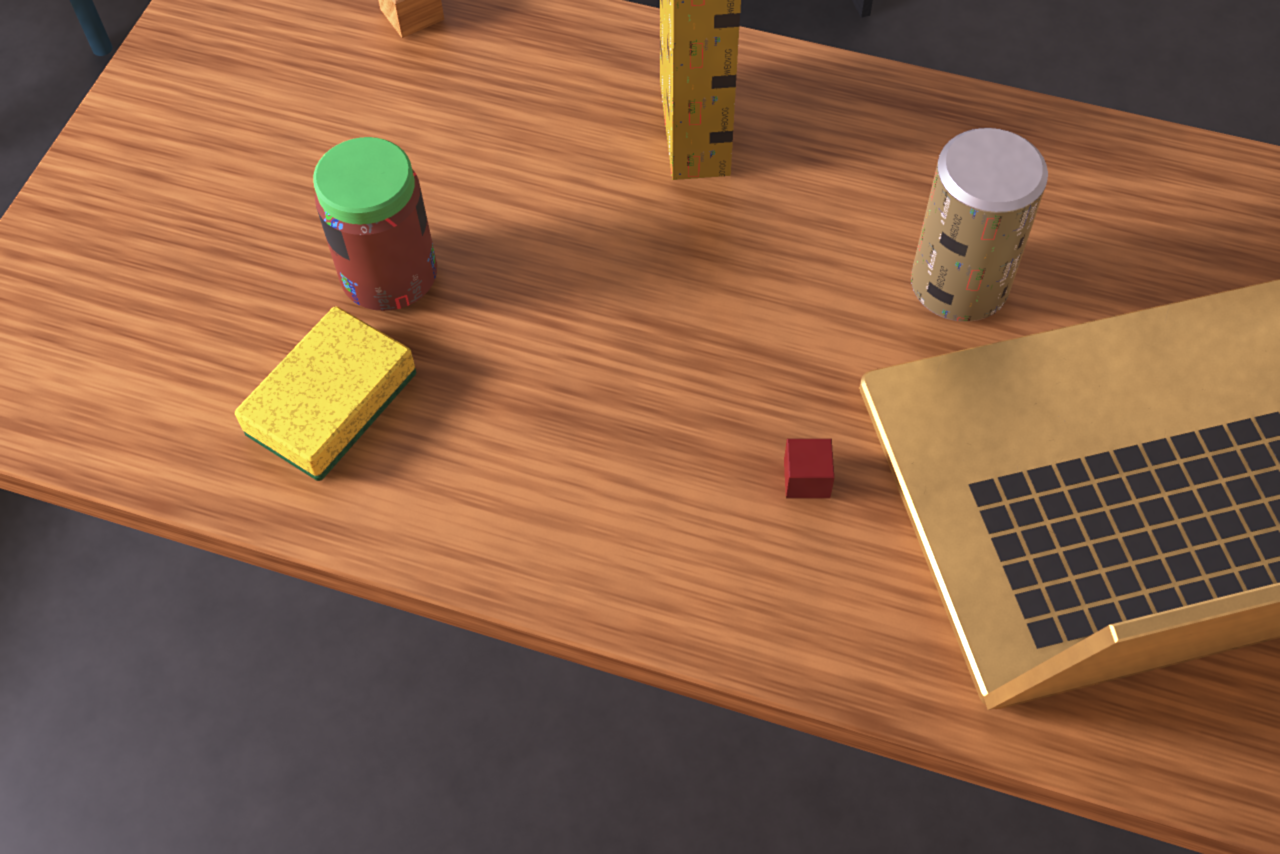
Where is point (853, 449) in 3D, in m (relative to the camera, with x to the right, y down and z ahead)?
(0.135, 0.014, 0.933)

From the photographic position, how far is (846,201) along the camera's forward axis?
1.035 metres

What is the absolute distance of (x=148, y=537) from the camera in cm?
169.6

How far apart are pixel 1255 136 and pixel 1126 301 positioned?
3.783 ft

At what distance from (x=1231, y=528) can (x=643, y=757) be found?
808mm

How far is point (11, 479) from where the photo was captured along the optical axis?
0.938 meters

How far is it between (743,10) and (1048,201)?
117.6 cm

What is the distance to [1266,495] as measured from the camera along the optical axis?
89.7cm

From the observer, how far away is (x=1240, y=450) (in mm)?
915

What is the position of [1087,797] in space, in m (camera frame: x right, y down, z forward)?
(0.248, 0.205, 0.818)

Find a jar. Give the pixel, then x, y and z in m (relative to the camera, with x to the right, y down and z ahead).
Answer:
(375, 223), at (-0.164, -0.126, 0.915)

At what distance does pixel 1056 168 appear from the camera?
104.8cm

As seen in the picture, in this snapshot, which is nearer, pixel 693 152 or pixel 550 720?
pixel 693 152

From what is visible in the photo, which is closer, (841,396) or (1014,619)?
(1014,619)

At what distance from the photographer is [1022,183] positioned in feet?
2.902

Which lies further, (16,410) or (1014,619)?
(16,410)

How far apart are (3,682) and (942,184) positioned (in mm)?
1208

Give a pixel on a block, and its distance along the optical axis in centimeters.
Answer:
(808, 468), 89.5 centimeters

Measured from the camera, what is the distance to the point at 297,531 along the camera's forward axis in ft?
2.981
